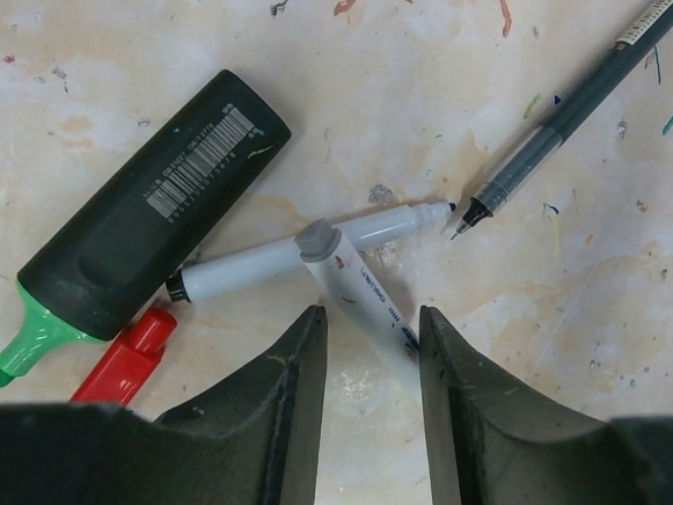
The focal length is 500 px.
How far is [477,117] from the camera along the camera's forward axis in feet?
0.491

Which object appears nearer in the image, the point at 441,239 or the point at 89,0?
the point at 89,0

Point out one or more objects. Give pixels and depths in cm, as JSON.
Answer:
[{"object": "red plastic cap", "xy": [123, 365], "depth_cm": 13.6}, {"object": "fat black highlighter", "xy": [152, 210], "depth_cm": 12.6}]

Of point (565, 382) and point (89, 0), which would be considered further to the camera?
point (565, 382)

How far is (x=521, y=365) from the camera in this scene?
0.170 m

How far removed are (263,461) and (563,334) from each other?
0.460 feet

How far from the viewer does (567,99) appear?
0.148 m

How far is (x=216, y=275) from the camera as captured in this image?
5.43 inches

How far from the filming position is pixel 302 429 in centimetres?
9.3

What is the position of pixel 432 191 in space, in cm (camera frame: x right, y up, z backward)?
(3.0, 1.9, -15.2)

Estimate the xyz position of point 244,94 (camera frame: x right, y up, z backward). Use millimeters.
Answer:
(-23, 39, -127)

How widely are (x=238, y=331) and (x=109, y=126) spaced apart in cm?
6.6

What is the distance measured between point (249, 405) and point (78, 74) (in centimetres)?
10.1

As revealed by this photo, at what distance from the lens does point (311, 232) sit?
14.1cm

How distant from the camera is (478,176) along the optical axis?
0.153 meters

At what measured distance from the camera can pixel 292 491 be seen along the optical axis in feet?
0.271

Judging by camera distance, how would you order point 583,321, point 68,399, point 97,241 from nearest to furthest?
1. point 97,241
2. point 68,399
3. point 583,321

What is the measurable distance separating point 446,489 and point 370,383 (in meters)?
0.076
